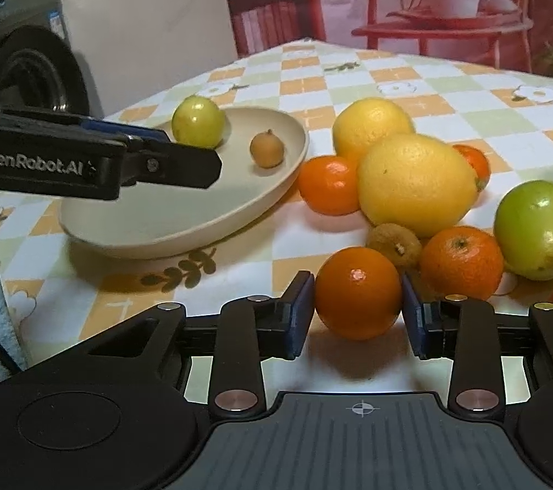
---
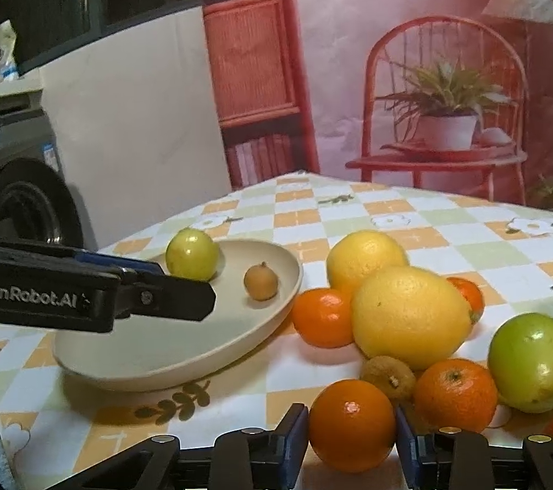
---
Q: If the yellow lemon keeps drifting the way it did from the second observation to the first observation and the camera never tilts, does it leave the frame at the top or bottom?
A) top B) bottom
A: A
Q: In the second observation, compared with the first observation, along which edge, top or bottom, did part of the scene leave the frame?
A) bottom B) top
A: A
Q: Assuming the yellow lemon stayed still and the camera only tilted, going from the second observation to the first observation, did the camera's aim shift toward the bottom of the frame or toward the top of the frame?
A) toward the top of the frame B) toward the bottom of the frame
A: B
